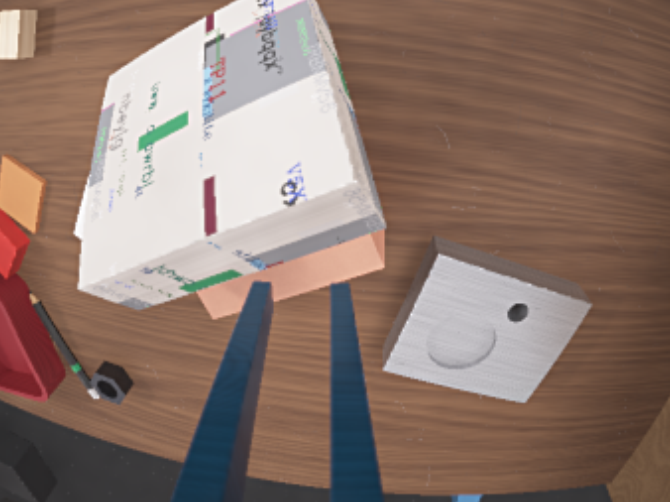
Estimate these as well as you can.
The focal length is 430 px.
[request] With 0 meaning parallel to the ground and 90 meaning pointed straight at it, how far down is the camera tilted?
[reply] 63 deg.
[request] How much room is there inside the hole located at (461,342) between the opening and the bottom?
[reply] 0.005 meters.
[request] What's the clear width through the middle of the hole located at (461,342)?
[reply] 0.051 meters.
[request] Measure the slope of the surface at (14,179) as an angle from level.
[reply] 1 deg.
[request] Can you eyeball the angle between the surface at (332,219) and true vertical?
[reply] 47 deg.
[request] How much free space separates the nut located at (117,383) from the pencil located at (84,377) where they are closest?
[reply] 0.019 meters.
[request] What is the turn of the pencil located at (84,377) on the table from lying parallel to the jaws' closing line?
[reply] 71 deg.
